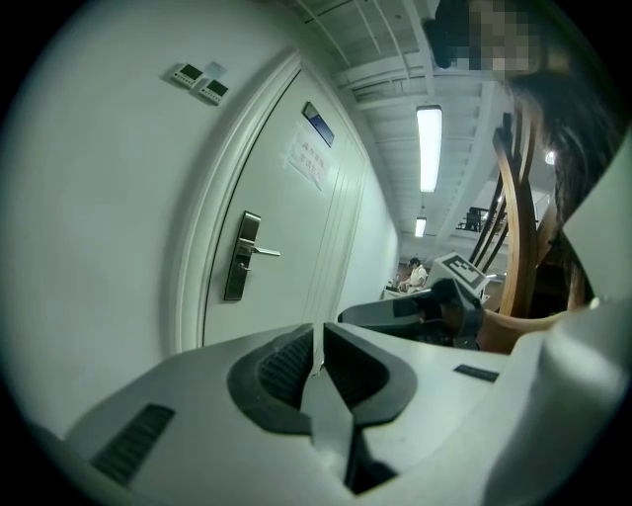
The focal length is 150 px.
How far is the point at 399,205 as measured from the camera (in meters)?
2.644

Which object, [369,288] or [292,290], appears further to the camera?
[369,288]

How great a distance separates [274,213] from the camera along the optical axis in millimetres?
577

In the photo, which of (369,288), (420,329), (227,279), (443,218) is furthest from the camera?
(443,218)

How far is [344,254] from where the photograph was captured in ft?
3.724

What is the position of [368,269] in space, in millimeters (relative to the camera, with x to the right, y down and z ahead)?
(648, 205, 1794)

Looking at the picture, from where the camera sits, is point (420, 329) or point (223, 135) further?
point (223, 135)

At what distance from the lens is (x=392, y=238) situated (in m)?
2.842

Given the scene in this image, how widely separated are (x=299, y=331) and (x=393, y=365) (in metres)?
0.060

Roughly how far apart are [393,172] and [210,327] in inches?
96.52

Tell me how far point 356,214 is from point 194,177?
1.085 meters

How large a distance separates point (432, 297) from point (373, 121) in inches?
68.89

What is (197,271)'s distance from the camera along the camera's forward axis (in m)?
0.372

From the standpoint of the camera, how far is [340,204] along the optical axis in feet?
3.184

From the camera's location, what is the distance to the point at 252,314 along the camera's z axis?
22.34 inches

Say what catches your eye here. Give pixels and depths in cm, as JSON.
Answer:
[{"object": "paper notice", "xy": [308, 159], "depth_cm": 66.4}]

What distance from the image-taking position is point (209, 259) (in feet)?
1.337

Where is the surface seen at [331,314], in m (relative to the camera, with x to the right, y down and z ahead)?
(0.116, 0.498, 1.143)
